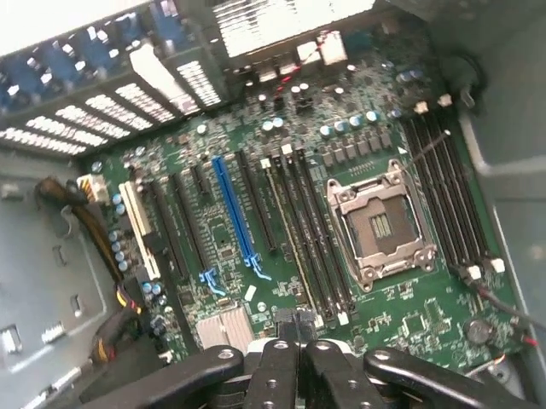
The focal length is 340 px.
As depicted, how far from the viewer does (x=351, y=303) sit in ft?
0.937

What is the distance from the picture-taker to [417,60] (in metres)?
0.289

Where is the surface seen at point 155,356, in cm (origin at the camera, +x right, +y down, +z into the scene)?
(-9.6, 12.2, 27.4)

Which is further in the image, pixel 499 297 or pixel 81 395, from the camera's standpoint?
pixel 499 297

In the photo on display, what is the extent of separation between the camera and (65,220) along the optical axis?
0.259 m

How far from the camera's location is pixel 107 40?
17.8 centimetres

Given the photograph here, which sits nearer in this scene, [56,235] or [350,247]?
[56,235]

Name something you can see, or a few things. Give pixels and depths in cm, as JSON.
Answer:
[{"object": "empty metal-framed processor socket", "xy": [377, 226], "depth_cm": 29.2}, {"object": "green motherboard", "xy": [401, 315], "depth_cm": 29.4}]

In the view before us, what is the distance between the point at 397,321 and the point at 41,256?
283mm

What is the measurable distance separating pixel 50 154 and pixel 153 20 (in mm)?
157

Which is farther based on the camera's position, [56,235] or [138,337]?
[138,337]

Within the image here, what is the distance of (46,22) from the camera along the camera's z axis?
146 millimetres

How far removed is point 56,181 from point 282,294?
19.7 cm

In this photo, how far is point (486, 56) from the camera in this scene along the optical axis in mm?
236

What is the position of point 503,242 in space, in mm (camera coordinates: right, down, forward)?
(197, 29, 283)

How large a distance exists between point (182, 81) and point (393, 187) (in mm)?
187

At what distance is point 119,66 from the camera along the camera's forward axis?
0.187 meters

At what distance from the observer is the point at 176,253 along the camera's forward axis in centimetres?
29.0
